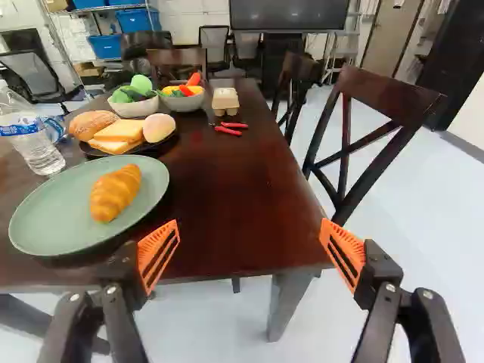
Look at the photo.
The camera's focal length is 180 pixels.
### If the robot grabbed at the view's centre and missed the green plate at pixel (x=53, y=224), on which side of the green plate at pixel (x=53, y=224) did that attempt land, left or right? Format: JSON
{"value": "right"}

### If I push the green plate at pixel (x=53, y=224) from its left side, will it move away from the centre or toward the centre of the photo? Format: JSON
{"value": "toward the centre"}

